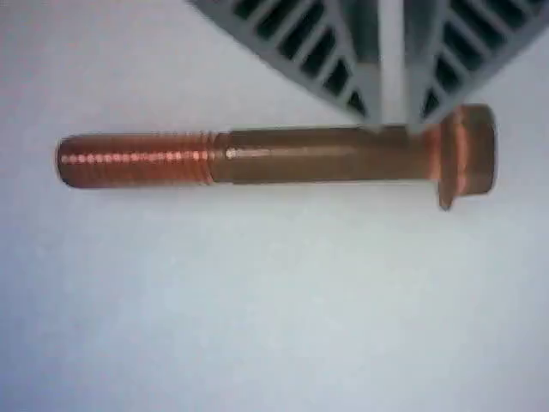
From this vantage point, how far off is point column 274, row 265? 16.2 cm.
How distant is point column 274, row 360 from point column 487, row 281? Approximately 9.1 cm.
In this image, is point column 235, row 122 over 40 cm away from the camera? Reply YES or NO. NO
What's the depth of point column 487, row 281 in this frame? It's about 15.6 cm away.
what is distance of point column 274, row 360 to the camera Approximately 15.5 cm.
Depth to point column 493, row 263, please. I'd estimate 15.8 cm.
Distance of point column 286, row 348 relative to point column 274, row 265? Around 3.3 cm.
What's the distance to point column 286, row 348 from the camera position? Around 15.6 cm.
